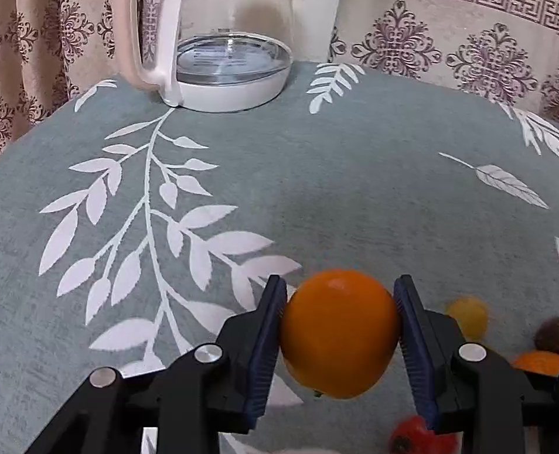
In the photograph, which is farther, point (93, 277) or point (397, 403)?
point (93, 277)

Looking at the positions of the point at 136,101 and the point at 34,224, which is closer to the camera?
the point at 34,224

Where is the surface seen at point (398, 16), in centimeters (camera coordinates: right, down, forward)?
(15.6, -29.1, 41.8)

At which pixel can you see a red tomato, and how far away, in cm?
(421, 445), 11.6 cm

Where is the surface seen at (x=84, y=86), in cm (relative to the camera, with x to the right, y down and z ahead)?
(-35.2, -23.1, 53.0)

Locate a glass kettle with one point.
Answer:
(218, 12)

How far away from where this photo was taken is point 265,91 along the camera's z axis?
13.48 inches

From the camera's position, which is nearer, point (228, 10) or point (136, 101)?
point (228, 10)

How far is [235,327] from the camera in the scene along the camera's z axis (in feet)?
0.315

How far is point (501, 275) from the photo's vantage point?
204 mm

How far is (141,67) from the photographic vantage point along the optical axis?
0.289m

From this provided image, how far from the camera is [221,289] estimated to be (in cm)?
19.4

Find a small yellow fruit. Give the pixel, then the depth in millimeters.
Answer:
(469, 314), 165 millimeters

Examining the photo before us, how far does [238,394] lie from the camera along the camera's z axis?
7.4cm

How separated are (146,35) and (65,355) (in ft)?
1.679

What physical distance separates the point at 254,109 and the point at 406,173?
0.162 metres

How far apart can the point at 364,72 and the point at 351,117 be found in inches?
5.07

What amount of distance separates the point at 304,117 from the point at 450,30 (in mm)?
291

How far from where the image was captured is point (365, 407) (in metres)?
0.150

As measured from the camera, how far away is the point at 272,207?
0.794 feet
